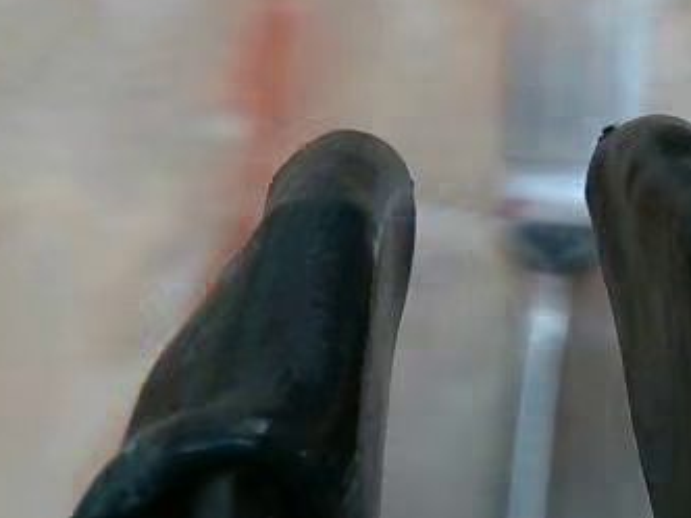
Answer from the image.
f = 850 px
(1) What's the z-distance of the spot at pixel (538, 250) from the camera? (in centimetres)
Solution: 14.0
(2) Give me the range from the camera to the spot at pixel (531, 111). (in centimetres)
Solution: 15.9
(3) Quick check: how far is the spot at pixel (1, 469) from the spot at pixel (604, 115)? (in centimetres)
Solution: 12.4
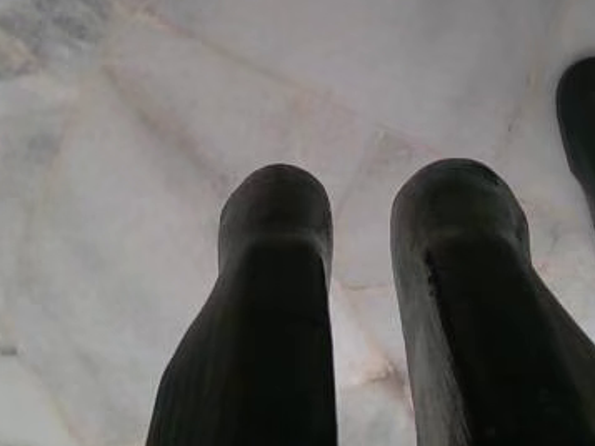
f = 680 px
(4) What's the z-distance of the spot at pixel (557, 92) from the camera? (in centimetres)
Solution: 56.2
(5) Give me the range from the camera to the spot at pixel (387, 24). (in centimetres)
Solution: 59.0
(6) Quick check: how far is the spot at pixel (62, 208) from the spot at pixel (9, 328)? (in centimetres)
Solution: 16.3
